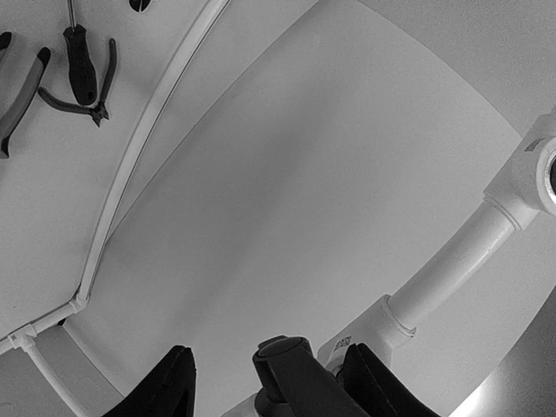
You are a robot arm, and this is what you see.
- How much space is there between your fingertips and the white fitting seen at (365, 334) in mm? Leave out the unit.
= 93
